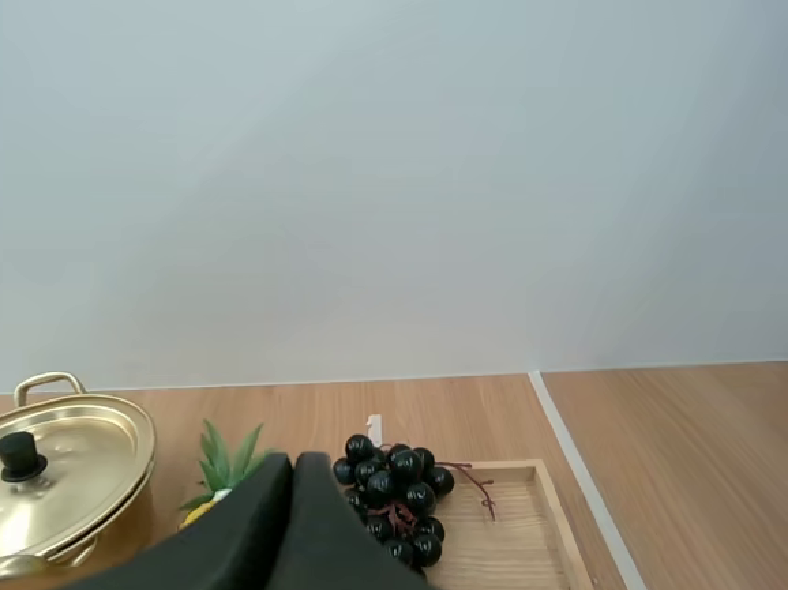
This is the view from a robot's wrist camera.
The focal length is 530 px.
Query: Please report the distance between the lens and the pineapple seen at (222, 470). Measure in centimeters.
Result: Estimated at 36.9 cm.
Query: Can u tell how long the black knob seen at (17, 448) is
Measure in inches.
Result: around 1.3 in
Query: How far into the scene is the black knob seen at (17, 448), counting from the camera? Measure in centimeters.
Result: 34.2 cm, roughly.
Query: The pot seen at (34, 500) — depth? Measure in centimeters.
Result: Roughly 33.3 cm.
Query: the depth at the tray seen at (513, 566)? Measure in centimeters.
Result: Around 34.4 cm.
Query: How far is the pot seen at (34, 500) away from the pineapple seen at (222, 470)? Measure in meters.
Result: ~0.117 m
